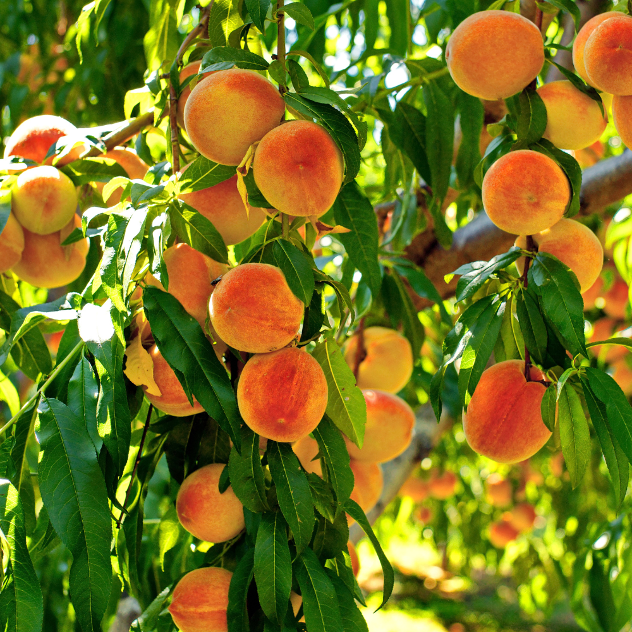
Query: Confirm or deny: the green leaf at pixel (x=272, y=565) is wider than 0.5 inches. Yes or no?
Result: Yes
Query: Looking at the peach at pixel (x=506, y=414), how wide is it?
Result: I'd estimate 2.4 inches.
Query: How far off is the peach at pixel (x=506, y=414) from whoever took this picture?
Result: The camera is 30.9 inches from the peach at pixel (x=506, y=414).
